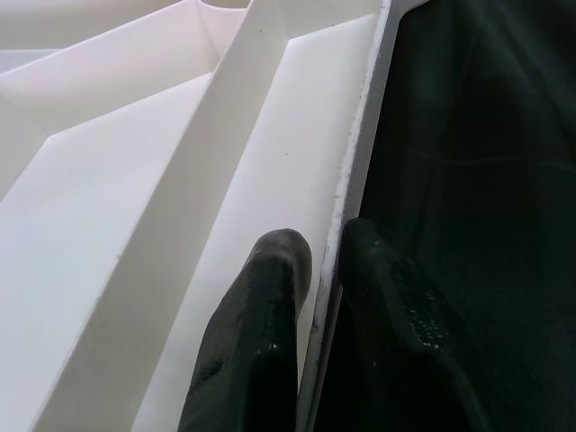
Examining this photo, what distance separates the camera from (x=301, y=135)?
0.188m

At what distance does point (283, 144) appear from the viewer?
7.46 inches

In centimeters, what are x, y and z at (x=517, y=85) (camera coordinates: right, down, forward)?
(9.7, -5.5, 15.4)

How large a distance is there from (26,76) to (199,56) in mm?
134

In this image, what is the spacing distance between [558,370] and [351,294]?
0.065 m

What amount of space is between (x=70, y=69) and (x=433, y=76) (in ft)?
0.798

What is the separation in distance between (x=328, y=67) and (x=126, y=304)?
6.44 inches

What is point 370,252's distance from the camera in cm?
7.6

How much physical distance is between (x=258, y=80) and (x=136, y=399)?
167mm

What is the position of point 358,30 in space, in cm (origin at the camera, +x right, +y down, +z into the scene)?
(3.9, -10.6, 20.8)

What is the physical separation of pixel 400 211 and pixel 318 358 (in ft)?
0.249

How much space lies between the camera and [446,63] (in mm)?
172

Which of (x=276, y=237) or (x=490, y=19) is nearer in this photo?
(x=276, y=237)

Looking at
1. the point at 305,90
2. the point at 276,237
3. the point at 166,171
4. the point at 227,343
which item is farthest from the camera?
the point at 305,90

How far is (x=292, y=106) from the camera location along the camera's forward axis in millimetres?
203

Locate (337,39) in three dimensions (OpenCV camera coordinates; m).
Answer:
(0.027, -0.104, 0.215)

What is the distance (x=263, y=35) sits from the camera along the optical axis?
0.683ft

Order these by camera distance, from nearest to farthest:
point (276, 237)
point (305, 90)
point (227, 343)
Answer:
point (227, 343) → point (276, 237) → point (305, 90)

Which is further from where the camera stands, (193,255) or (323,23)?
(323,23)

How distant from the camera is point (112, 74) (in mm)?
256

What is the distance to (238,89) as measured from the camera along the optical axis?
0.192 m

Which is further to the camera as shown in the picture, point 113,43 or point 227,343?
point 113,43

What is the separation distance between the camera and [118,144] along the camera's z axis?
0.820 ft
